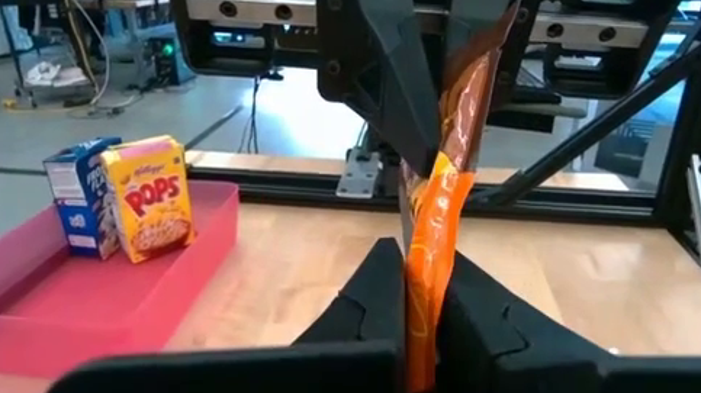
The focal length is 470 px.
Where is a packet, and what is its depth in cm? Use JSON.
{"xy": [144, 163], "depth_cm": 49.6}
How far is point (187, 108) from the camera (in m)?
3.881
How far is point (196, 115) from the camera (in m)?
3.719
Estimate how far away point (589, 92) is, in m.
0.194
